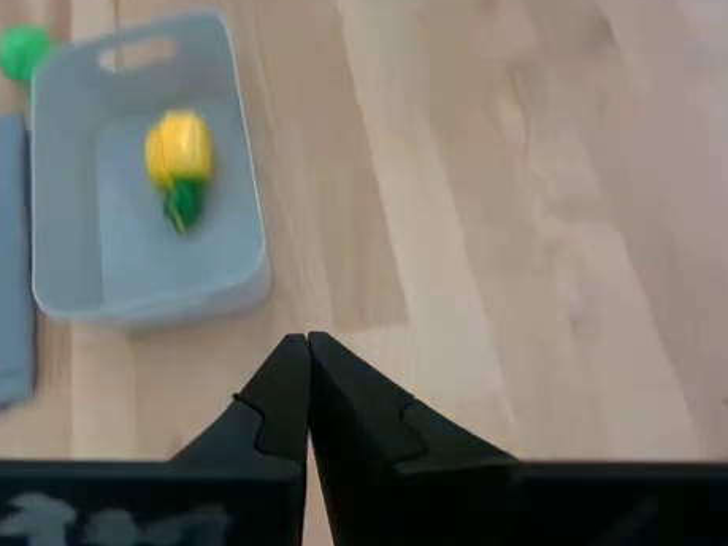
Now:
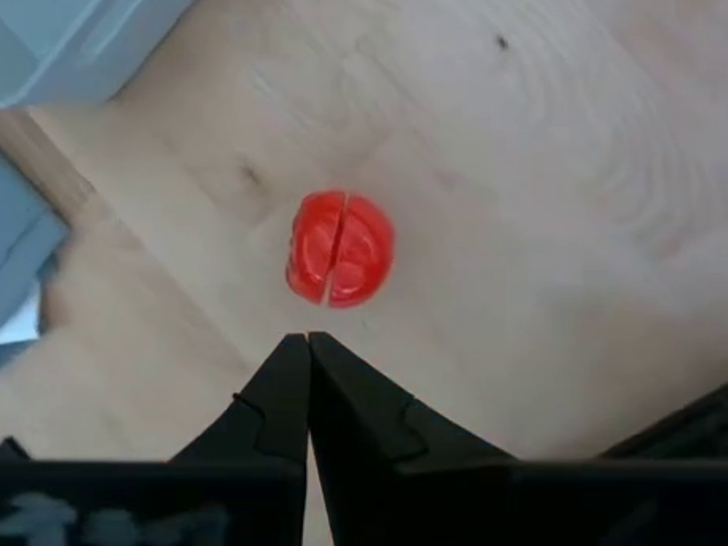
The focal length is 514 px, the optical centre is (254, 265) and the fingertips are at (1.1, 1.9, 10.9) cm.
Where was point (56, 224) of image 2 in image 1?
[27, 384]
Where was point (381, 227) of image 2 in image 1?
out of view
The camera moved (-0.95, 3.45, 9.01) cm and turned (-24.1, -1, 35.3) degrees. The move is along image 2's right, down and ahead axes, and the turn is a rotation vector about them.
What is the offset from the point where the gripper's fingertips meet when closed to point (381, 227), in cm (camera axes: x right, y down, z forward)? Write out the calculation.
Same point in image 1: out of view, so can't triangulate
Estimated depth ≈ 23.2 cm
Right of the camera = (x - centre x) · depth / focal length = (381 - 254) · 23.2 / 514 = 5.7 cm
Down from the camera = (y - centre y) · depth / focal length = (227 - 265) · 23.2 / 514 = -1.7 cm
Offset = (right, down, depth) - fingertips = (5.7, -1.7, 23.2) - (1.1, 1.9, 10.9) = (4.6, -3.6, 12.3) cm
Between the fingers? no
